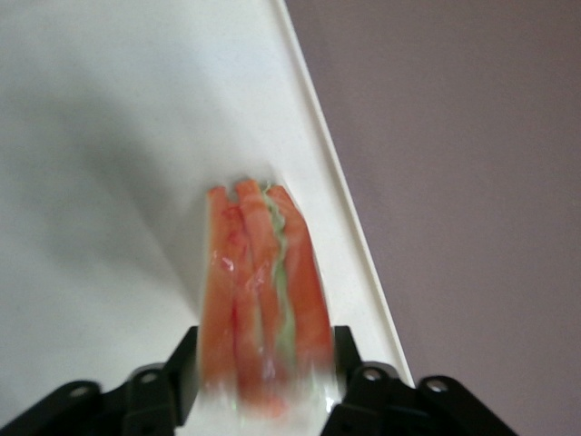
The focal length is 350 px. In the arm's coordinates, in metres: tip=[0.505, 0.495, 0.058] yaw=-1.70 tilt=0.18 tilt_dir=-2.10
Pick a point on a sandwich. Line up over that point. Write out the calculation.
Sandwich: at (264, 291)
Going straight down, the gripper lands at: (272, 338)
Offset right in the picture: about -0.002 m
Offset up in the picture: about 0.027 m
Picture right, in the arm's axes = (cos(yaw), sin(yaw)) = (cos(-1.70), sin(-1.70)) = (-0.129, -0.992)
Picture up, in the arm's axes = (-sin(yaw), cos(yaw)) = (0.992, -0.129)
Move = offset right * picture right + offset up * picture up = -0.002 * (-0.129, -0.992) + 0.027 * (0.992, -0.129) = (0.027, -0.001) m
New position = tip + move = (0.505, 0.495) + (0.027, -0.001) = (0.532, 0.494) m
Length of the move = sqrt(0.027^2 + (-0.001)^2) = 0.027 m
Lined up already (within 0.02 m)? 0.027 >= 0.02, so no
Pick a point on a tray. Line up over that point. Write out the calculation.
Tray: at (110, 163)
Going straight down, the gripper lands at: (272, 338)
Offset right in the picture: about -0.080 m
Offset up in the picture: about 0.076 m
Picture right, in the arm's axes = (cos(yaw), sin(yaw)) = (cos(-1.70), sin(-1.70)) = (-0.129, -0.992)
Picture up, in the arm's axes = (-sin(yaw), cos(yaw)) = (0.992, -0.129)
Move = offset right * picture right + offset up * picture up = -0.080 * (-0.129, -0.992) + 0.076 * (0.992, -0.129) = (0.086, 0.070) m
New position = tip + move = (0.505, 0.495) + (0.086, 0.070) = (0.591, 0.565) m
Length of the move = sqrt(0.086^2 + 0.070^2) = 0.111 m
Lined up already (within 0.02 m)? 0.111 >= 0.02, so no
